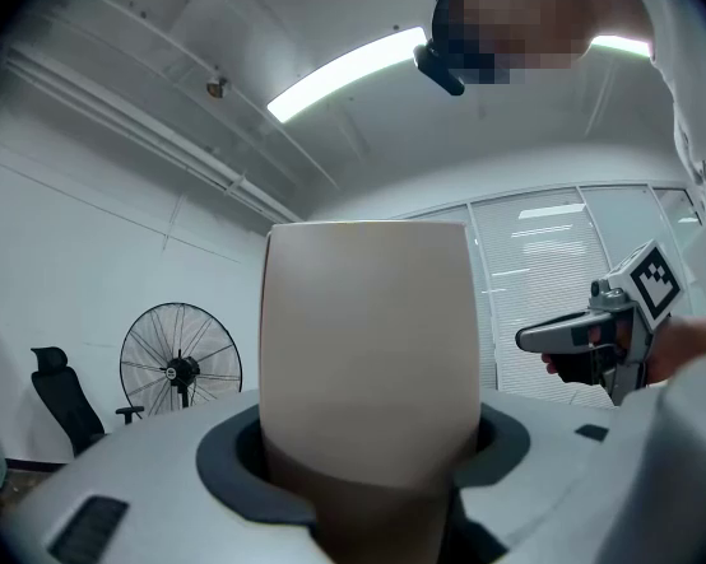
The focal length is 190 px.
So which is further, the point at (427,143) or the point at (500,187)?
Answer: Looking at the point at (427,143) and the point at (500,187), the one further back is the point at (427,143).
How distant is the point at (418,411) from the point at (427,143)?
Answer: The point at (418,411) lies at a distance from the point at (427,143) of about 289 cm.
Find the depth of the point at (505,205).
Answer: The depth at the point at (505,205) is 145 cm.
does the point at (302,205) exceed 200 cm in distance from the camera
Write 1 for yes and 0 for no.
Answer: 1
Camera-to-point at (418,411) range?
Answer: Measured from the camera, the point at (418,411) is 6 cm away.
